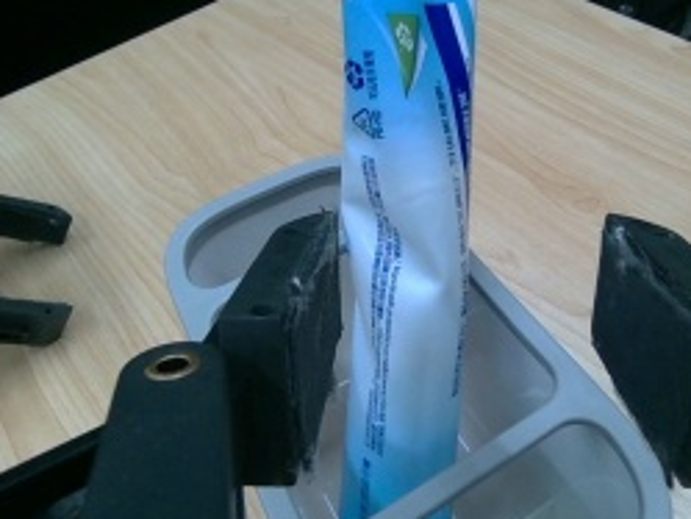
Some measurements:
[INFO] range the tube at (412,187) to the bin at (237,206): 7.7 cm
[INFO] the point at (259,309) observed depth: 7.8 cm
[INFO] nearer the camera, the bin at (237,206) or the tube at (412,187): the tube
